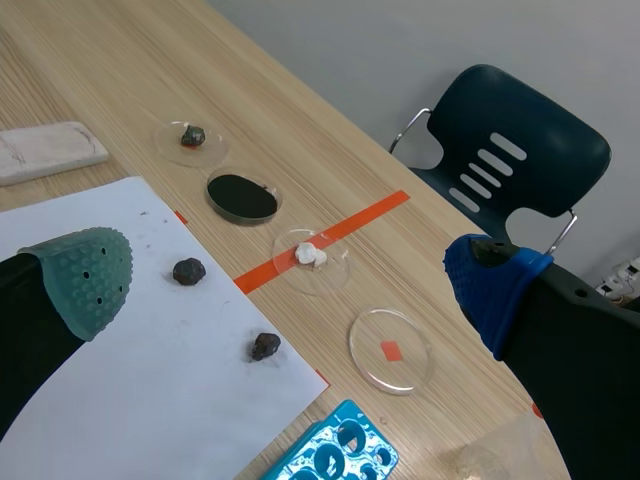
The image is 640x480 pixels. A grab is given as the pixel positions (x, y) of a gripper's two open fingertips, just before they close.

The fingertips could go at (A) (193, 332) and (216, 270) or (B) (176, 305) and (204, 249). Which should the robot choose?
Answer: B

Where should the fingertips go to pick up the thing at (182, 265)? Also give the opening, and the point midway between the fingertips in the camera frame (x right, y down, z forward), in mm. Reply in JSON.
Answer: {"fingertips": [[162, 270], [215, 278]], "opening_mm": 48, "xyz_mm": [-127, 34, 364]}

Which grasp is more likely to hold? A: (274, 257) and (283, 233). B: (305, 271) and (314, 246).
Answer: B

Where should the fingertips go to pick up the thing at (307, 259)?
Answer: [[295, 243], [324, 269]]

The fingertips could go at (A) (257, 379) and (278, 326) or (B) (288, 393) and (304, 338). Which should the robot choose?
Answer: A

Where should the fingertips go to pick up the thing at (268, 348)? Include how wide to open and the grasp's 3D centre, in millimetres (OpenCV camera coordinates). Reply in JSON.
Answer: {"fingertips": [[242, 338], [285, 361]], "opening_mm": 42, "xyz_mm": [-54, 98, 340]}

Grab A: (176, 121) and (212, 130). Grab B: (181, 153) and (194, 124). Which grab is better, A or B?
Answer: B

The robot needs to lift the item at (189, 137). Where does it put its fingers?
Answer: [[173, 135], [211, 143]]

